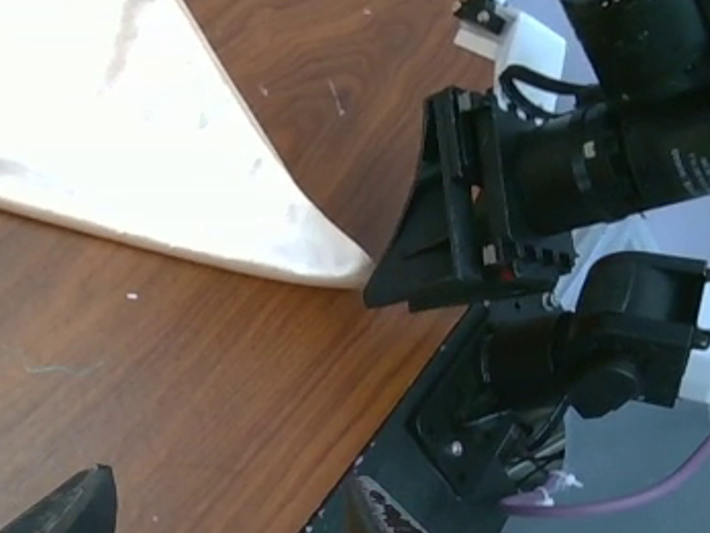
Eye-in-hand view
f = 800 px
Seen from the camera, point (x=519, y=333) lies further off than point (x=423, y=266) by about 99 mm.
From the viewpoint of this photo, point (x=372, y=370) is 505 mm away.
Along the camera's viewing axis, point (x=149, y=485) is 377 mm out.
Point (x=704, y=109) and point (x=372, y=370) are 239 mm apart.
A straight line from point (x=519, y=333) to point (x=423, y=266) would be 130 mm long.
